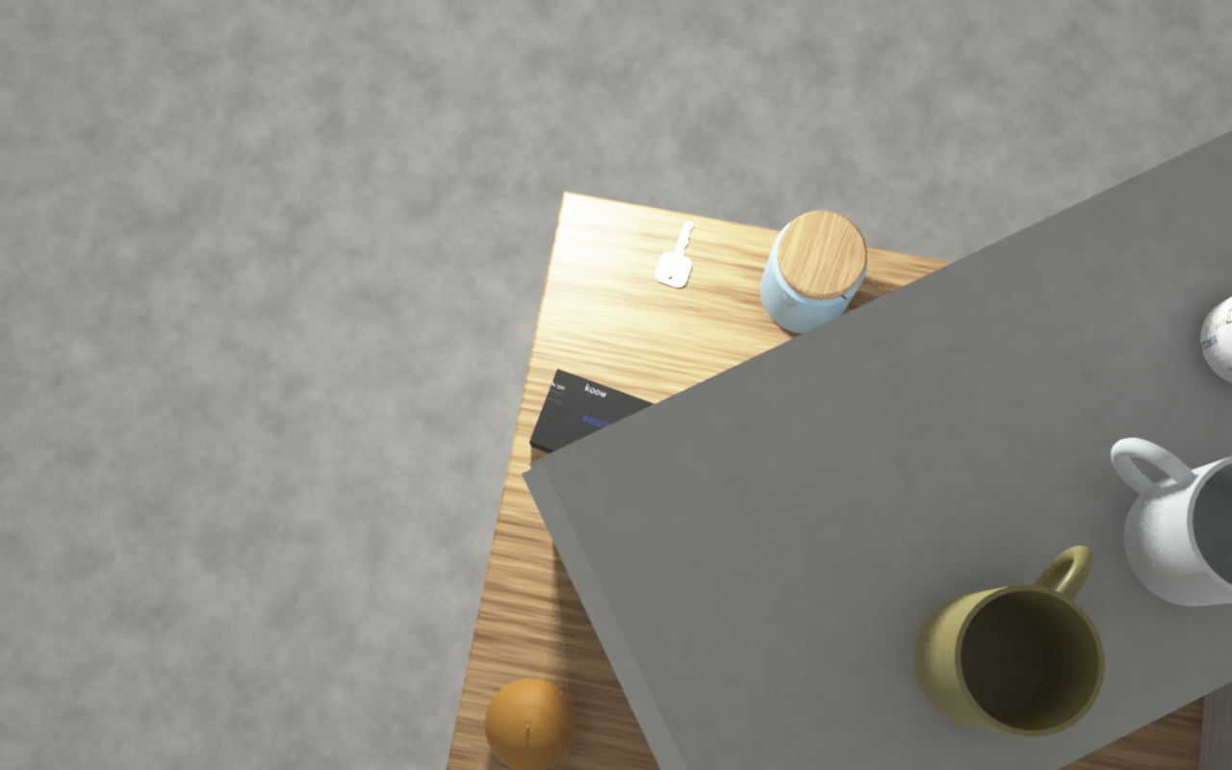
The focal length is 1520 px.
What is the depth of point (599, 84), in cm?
224.7
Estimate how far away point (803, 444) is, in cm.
88.7
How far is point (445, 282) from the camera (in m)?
2.193
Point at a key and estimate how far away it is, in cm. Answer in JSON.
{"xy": [676, 263], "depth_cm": 133.1}
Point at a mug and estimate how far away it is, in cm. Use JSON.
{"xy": [1015, 654], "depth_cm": 86.1}
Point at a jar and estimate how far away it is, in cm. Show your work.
Pixel: (813, 270)
Endpoints: (772, 251), (855, 293)
Span in pixels = √((855 - 772)² + (293 - 251)²) = 93 px
Actual span ≈ 7.3 cm
Depth = focal length × actual span / span in pixels = 1520 × 7.3 / 93 = 119.3 cm
